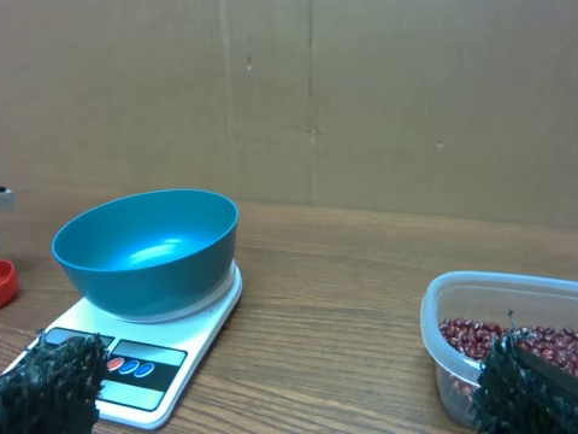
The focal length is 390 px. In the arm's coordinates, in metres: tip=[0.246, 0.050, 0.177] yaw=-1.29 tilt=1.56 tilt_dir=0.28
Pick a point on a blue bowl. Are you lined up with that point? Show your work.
Blue bowl: pixel (143, 251)
Where the gripper would land if it went straight down: below the picture
Offset right in the picture ≈ -0.175 m
Offset up in the picture ≈ 0.304 m
Picture right, in the arm's axes = (cos(yaw), sin(yaw)) = (cos(-1.29), sin(-1.29)) = (0.277, -0.961)
Picture up, in the arm's axes = (-sin(yaw), cos(yaw)) = (0.961, 0.277)
Move = offset right * picture right + offset up * picture up = -0.175 * (0.277, -0.961) + 0.304 * (0.961, 0.277) = (0.244, 0.252) m
Goal = tip + move = (0.246, 0.050) + (0.244, 0.252) = (0.490, 0.302) m
Length of the move = sqrt(0.244^2 + 0.252^2) = 0.351 m
Lined up (within 0.02 m)? 0.351 >= 0.02, so no
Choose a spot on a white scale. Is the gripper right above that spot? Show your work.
White scale: pixel (159, 350)
Where the gripper would land if it went straight down: below the picture
Offset right in the picture ≈ -0.120 m
Offset up in the picture ≈ 0.178 m
Picture right, in the arm's axes = (cos(yaw), sin(yaw)) = (cos(-1.29), sin(-1.29)) = (0.277, -0.961)
Picture up, in the arm's axes = (-sin(yaw), cos(yaw)) = (0.961, 0.277)
Move = offset right * picture right + offset up * picture up = -0.120 * (0.277, -0.961) + 0.178 * (0.961, 0.277) = (0.138, 0.165) m
Goal = tip + move = (0.246, 0.050) + (0.138, 0.165) = (0.384, 0.215) m
Length of the move = sqrt(0.138^2 + 0.165^2) = 0.215 m
Lined up (within 0.02 m)? 0.215 >= 0.02, so no
